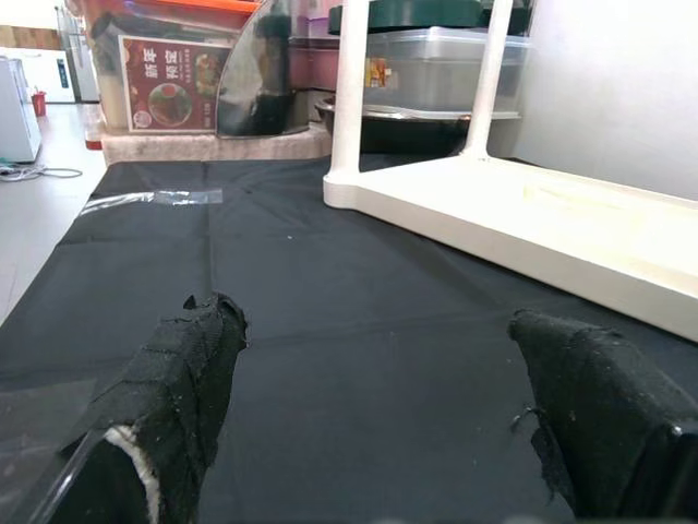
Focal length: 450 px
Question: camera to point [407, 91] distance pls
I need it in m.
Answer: About 0.814 m

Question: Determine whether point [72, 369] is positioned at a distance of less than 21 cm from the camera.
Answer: No

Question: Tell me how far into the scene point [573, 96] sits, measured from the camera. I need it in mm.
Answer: About 797 mm

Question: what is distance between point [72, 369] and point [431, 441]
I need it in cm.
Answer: About 21.8 cm

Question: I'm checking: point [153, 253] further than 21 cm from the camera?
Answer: Yes

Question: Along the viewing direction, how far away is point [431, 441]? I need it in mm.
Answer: About 238 mm

